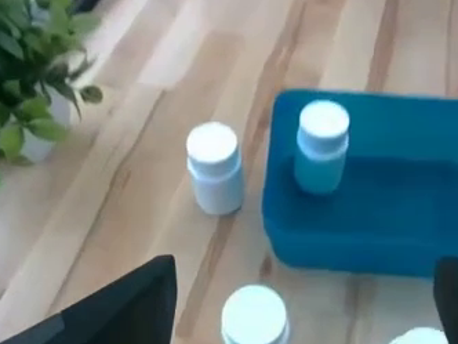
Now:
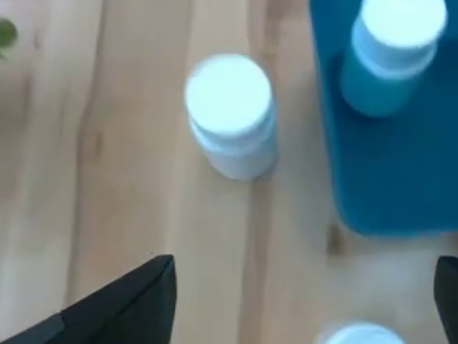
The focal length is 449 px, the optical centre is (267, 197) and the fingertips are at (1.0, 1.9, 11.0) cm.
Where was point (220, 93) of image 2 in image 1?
[209, 141]
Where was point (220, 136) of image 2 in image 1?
[202, 163]
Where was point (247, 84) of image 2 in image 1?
[226, 136]
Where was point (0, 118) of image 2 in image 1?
[73, 149]
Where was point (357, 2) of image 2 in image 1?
[299, 112]
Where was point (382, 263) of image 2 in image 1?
[297, 292]
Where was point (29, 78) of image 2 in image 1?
[98, 131]
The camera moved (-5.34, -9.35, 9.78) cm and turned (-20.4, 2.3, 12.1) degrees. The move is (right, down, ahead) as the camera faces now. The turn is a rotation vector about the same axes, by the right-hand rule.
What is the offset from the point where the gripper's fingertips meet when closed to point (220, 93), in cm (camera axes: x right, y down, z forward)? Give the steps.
Same point in image 1: (209, 141)
Lens distortion: small
With the camera's turn undone = (209, 141) rotated by (20.4, -2.3, -12.1) degrees = (153, -18)
Shift in y = -18 − 93 = -111 px
Pixels from centre = -18 − 197 = -215 px
Depth = (focal length × move down − pixels from centre × move ahead) / shift = (449 × (-9.35) − (-215) × 9.78) / (-111) = (-4198.15 − (-2102.7)) / (-111) = -2095.45 / (-111) = 18.9 cm
Right of the camera = (x − centre x) × depth / focal length = (220 − 267) × 18.9 / 449 = -2.0 cm
Down from the camera = (y − centre y) × depth / focal length = (93 − 197) × 18.9 / 449 = -4.4 cm
From the fingertips = (right, down, depth) − fingertips = (-2.0, -4.4, 18.9) − (1.0, 1.9, 11.0) = (-3.0, -6.3, 7.9) cm
If I closed now, would that point be between the fingertips? no
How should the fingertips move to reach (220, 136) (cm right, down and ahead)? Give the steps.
Same point in image 1: (202, 163)
Lens distortion: small
With the camera's turn undone = (202, 163) rotated by (20.4, -2.3, -12.1) degrees = (152, 9)
Shift in y = 9 − 136 = -127 px
Pixels from centre = 9 − 197 = -188 px
Depth = (focal length × move down − pixels from centre × move ahead) / shift = (449 × (-9.35) − (-188) × 9.78) / (-127) = (-4198.15 − (-1838.64)) / (-127) = -2359.51 / (-127) = 18.6 cm
Right of the camera = (x − centre x) × depth / focal length = (220 − 267) × 18.6 / 449 = -1.9 cm
Down from the camera = (y − centre y) × depth / focal length = (136 − 197) × 18.6 / 449 = -2.5 cm
From the fingertips = (right, down, depth) − fingertips = (-1.9, -2.5, 18.6) − (1.0, 1.9, 11.0) = (-2.9, -4.4, 7.6) cm
If I closed now, would that point be between the fingertips? no
